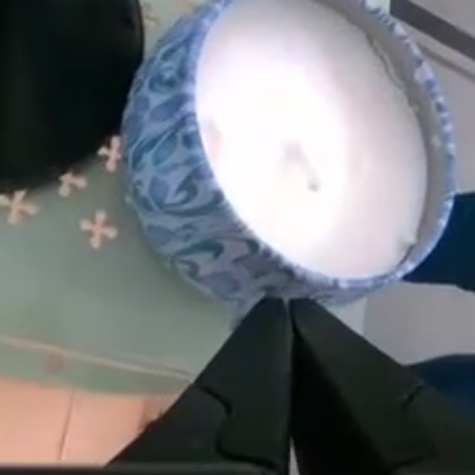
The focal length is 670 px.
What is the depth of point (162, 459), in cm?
5.9
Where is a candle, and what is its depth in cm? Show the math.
Pixel: (310, 127)
Opposite edges: (231, 6), (390, 271)
Span in pixels = √((390 − 231)² + (271 − 6)²) = 309 px
Real span ≈ 6.7 cm
Distance from the camera = focal length × real span ÷ span in pixels = 670 × 6.7 ÷ 309 = 14.5 cm
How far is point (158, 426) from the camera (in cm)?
6.4
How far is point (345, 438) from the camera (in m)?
0.071
